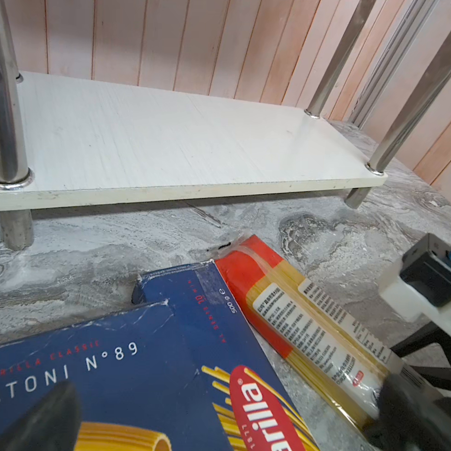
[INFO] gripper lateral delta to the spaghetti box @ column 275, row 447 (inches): 1.1 right
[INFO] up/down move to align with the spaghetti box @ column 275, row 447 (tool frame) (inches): 4.1 down
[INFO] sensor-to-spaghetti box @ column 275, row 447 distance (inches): 7.1
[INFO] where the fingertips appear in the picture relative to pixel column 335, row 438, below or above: above
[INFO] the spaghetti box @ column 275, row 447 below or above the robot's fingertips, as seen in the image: below
